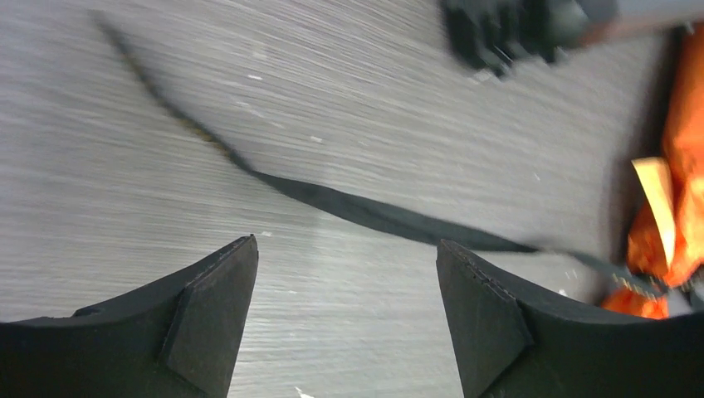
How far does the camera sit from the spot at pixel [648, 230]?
Around 37.8 cm
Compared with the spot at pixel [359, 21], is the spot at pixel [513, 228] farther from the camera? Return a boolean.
True
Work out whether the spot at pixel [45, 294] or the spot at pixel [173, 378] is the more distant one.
The spot at pixel [45, 294]
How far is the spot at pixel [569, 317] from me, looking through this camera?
Around 6.5 cm
